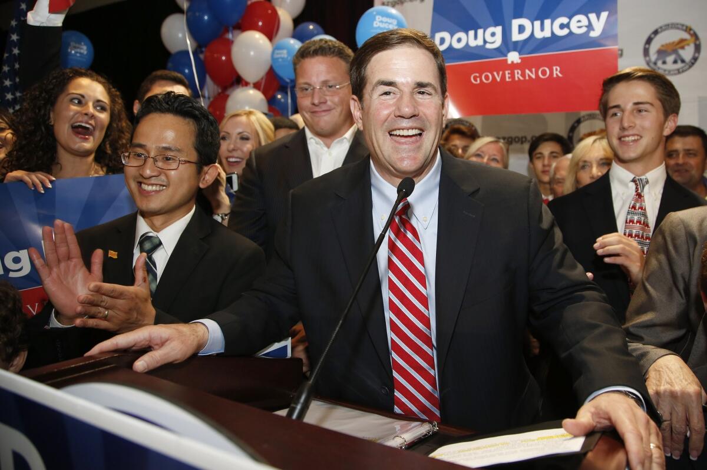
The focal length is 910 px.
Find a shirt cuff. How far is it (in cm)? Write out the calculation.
Pixel: (618, 389)
Edge pixels: (590, 395), (643, 397)
Size in pixels = √((643 - 590)² + (397 - 395)²) = 53 px
Real size ≈ 8.0 cm
Distance from the camera = focal length · real size / size in pixels = 910 · 8.0 / 53 = 137.4 cm
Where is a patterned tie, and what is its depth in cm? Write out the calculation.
Pixel: (409, 322)
Edge pixels: (403, 199), (418, 416)
Size in pixels = √((418 - 403)² + (416 - 199)²) = 218 px
Real size ≈ 40.3 cm
Distance from the camera = focal length · real size / size in pixels = 910 · 40.3 / 218 = 168.2 cm
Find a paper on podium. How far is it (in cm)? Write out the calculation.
Pixel: (367, 424)
Edge pixels: (276, 411), (435, 431)
Size in pixels = √((435 - 276)² + (431 - 411)²) = 160 px
Real size ≈ 24.1 cm
Distance from the camera = focal length · real size / size in pixels = 910 · 24.1 / 160 = 137.1 cm
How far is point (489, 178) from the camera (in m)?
1.828
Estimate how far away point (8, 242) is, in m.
2.222
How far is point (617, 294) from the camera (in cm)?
241.3
